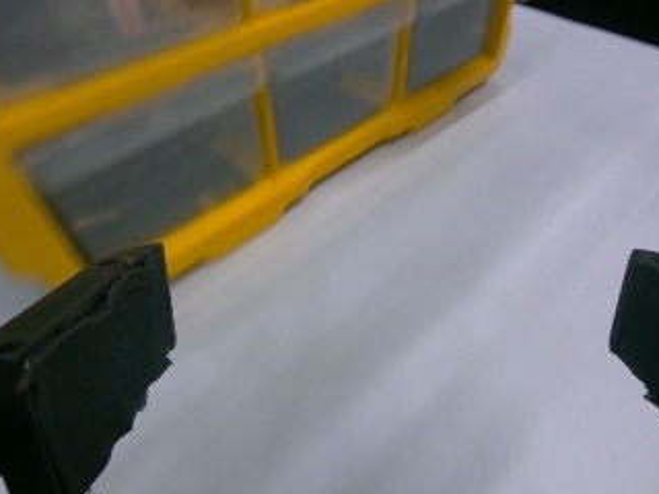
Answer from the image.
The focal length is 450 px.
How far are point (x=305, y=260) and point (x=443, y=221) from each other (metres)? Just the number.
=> 0.095
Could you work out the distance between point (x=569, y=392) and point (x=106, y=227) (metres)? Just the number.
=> 0.242
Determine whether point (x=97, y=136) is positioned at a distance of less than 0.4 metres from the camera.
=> yes
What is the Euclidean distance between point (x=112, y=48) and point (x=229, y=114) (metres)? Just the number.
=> 0.066
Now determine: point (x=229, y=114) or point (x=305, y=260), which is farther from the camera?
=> point (x=305, y=260)
